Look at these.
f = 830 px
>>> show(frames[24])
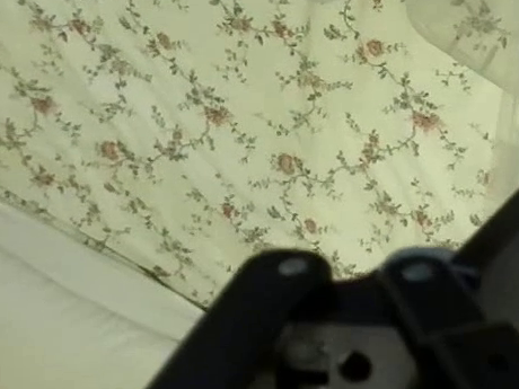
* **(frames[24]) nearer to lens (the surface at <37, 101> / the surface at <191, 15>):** the surface at <191, 15>
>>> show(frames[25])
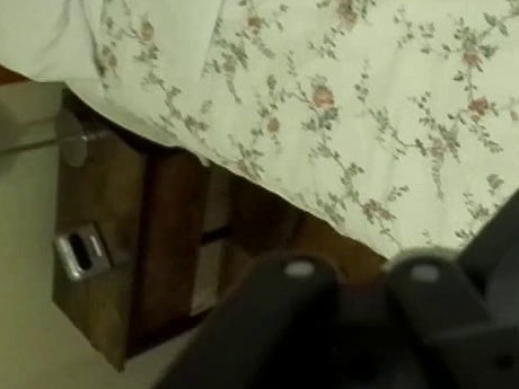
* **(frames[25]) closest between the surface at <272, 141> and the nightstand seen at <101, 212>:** the surface at <272, 141>
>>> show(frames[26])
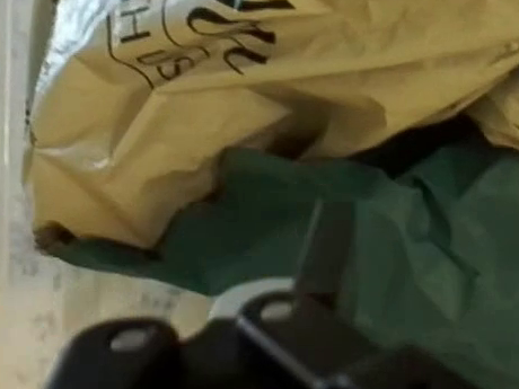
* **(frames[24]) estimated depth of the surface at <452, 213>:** 43.3 in
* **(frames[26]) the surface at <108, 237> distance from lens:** 14.2 in
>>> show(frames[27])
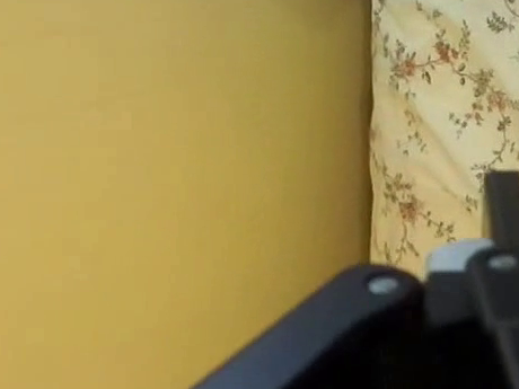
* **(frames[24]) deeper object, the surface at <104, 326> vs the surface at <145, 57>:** the surface at <104, 326>
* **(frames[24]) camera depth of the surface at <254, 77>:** 43.5 in
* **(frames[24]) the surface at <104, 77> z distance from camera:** 49.2 in
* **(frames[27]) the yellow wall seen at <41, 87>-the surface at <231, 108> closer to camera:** the yellow wall seen at <41, 87>
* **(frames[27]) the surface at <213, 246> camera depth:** 39.8 in
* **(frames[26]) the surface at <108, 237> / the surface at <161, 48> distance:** 3.7 in
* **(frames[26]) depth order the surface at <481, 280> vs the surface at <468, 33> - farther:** the surface at <481, 280>
